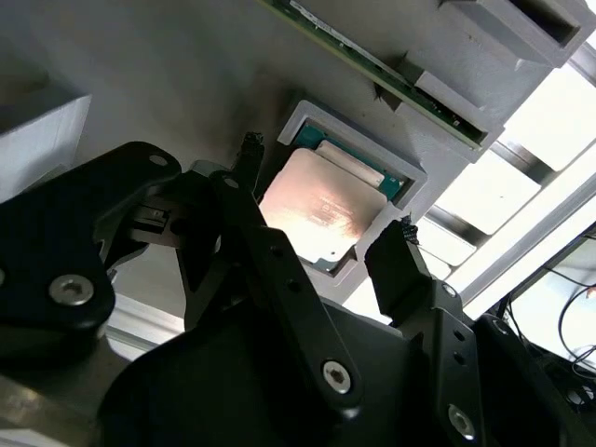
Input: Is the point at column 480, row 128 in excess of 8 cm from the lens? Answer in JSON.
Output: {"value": true}
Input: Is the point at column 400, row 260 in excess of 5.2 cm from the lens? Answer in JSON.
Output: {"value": true}
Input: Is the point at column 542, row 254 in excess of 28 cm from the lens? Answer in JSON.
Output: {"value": false}
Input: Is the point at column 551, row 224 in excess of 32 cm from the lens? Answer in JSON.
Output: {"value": false}
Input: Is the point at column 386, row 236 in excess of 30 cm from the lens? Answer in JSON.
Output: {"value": false}
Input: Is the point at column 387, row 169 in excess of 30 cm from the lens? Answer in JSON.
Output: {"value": false}
